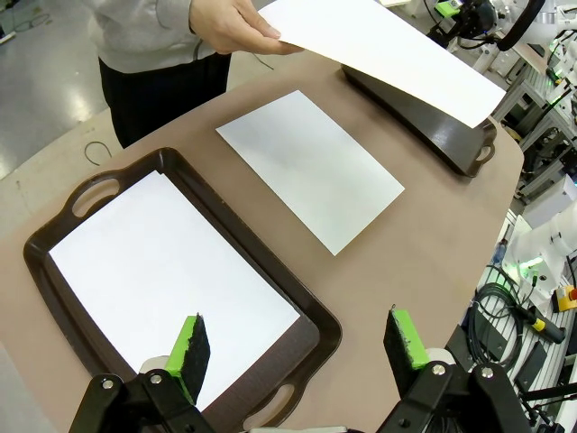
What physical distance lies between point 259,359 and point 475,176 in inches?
22.25

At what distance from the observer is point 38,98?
151.9 cm

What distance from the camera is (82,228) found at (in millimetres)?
410

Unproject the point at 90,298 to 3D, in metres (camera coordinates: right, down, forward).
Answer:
(-0.261, 0.105, 0.371)

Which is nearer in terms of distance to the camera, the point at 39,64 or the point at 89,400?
the point at 89,400

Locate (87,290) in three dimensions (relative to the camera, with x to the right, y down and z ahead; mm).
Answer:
(-269, 95, 375)

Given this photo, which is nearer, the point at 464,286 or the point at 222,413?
the point at 222,413

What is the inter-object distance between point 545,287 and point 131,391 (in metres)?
0.992

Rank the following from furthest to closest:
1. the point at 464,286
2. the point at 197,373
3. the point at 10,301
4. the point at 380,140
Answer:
the point at 380,140
the point at 464,286
the point at 10,301
the point at 197,373

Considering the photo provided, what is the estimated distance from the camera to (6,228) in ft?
3.744

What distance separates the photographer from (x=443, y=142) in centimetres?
67.4

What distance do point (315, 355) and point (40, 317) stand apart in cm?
38.6

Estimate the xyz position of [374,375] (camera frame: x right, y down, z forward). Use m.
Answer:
(0.125, 0.222, 0.416)

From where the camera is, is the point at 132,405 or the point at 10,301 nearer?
the point at 132,405

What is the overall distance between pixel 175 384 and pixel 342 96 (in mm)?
678

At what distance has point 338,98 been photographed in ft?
2.159

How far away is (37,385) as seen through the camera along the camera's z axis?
301mm

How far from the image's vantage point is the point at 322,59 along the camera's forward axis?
0.717 metres

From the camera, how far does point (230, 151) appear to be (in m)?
0.534

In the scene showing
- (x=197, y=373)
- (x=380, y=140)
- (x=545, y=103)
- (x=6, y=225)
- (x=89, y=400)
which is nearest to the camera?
(x=89, y=400)

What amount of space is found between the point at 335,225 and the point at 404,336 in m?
0.404

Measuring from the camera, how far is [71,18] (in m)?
1.960

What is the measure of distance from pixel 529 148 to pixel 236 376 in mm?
2582
